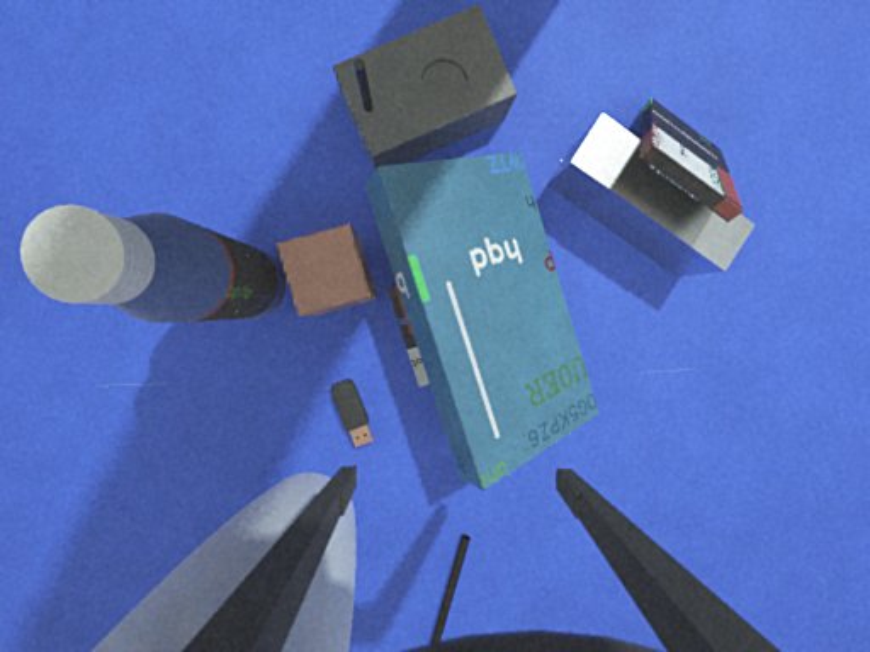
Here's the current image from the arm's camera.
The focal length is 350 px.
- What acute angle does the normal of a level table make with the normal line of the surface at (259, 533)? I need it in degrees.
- about 86°
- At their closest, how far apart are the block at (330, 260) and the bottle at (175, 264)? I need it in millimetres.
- about 12 millimeters
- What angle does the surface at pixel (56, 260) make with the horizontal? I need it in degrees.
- about 0°
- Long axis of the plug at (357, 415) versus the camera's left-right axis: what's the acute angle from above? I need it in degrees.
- about 70°
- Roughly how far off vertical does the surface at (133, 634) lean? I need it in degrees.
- about 1°
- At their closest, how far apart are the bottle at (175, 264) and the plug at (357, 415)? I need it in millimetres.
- about 61 millimeters
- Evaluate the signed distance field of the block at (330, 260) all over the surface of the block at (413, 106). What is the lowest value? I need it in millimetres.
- about 42 millimeters
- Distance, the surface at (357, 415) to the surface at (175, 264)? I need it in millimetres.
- about 133 millimeters
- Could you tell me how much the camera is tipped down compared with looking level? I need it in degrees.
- about 86°
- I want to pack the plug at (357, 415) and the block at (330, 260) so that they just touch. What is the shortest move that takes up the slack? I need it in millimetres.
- about 45 millimeters
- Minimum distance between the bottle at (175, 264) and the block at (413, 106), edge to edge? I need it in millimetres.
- about 85 millimeters
